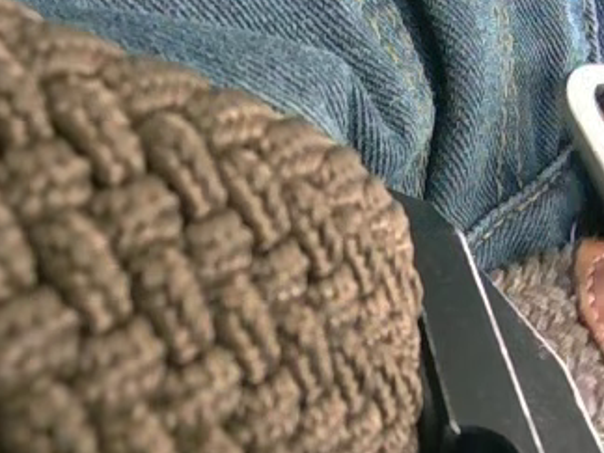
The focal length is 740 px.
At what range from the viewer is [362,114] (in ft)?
0.330

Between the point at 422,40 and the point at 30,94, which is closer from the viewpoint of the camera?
the point at 30,94

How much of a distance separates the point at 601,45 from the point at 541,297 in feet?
0.229

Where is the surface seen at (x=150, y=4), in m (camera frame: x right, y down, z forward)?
(-0.018, -0.026, 0.085)

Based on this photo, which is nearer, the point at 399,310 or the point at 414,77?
the point at 399,310

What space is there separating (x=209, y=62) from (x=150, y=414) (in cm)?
4.6

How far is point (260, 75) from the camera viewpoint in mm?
88

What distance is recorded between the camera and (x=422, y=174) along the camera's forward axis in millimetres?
110

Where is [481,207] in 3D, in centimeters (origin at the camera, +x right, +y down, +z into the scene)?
(2.8, -0.3, 11.6)

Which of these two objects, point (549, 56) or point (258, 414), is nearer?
point (258, 414)

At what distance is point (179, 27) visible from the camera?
8.6cm

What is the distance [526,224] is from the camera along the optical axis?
0.120 m

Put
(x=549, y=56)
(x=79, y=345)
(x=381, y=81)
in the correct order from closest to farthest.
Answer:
(x=79, y=345) < (x=381, y=81) < (x=549, y=56)

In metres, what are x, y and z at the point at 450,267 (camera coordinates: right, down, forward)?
(0.015, 0.004, 0.075)

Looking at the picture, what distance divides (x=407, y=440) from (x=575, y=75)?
90 millimetres

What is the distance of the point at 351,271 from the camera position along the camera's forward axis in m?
0.061

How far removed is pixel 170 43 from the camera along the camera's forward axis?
0.083 m

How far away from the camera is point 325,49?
98 millimetres

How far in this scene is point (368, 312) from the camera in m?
0.061

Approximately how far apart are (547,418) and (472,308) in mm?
12

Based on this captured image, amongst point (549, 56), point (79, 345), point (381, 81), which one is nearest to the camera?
point (79, 345)

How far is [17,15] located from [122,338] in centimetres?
2.5

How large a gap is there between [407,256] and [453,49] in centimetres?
5.4
